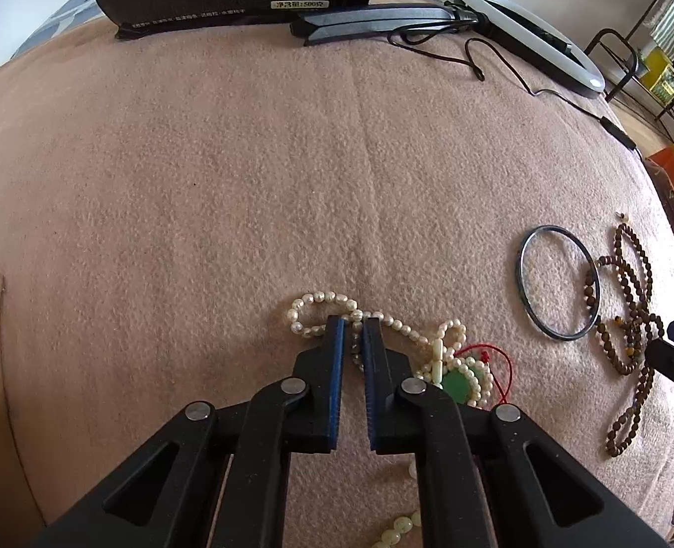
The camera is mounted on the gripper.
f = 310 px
The spot at pixel 351,29 appears at a camera distance of 17.3 centimeters.
The estimated distance from the spot at pixel 176,403 to the spot at pixel 351,29 is 25.1 centimeters.
The spot at pixel 216,81 sits deeper in the scene than the spot at pixel 159,311, by 4.3 centimeters.
